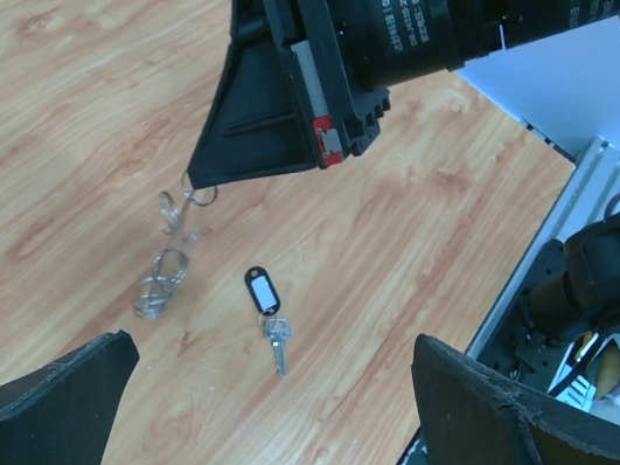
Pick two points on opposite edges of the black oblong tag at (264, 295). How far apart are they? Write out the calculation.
Actual size ≈ 4.8 cm
Edge pixels: (252, 267), (273, 314)
Size in the image = √((273 - 252)² + (314 - 267)²) = 51 px
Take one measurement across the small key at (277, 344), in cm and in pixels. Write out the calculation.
Actual size ≈ 5.0 cm
Edge pixels: (277, 317), (277, 373)
Size in the image = 373 - 317 = 56 px
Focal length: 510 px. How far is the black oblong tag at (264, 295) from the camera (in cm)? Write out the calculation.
Distance = focal length · actual size / size in the image = 510 · 4.8 / 51 = 48.0 cm
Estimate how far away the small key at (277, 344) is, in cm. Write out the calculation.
Distance = focal length · actual size / size in the image = 510 · 5.0 / 56 = 45.5 cm
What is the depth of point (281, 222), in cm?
49.9
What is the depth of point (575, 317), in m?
0.46
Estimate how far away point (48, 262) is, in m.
0.43
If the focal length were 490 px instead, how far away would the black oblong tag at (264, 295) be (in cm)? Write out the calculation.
Distance = focal length · actual size / size in the image = 490 · 4.8 / 51 = 46.1 cm
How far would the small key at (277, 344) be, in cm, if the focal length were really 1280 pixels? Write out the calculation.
Distance = focal length · actual size / size in the image = 1280 · 5.0 / 56 = 114.3 cm
